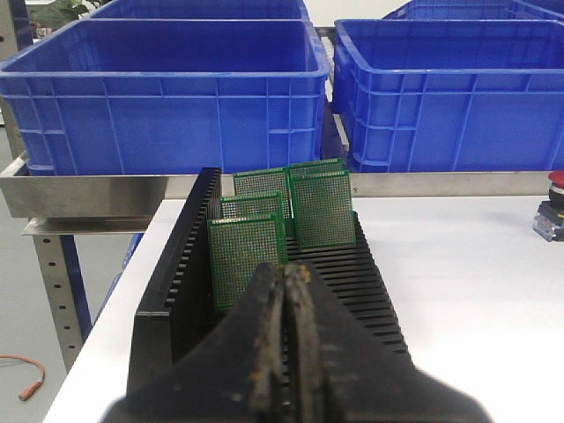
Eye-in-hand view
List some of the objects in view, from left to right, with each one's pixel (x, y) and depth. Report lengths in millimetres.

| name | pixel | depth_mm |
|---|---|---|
| orange cable | [29, 390] | 1257 |
| blue plastic crate | [93, 96] | 550 |
| black slotted rack | [351, 272] | 397 |
| blue plastic crate | [417, 95] | 564 |

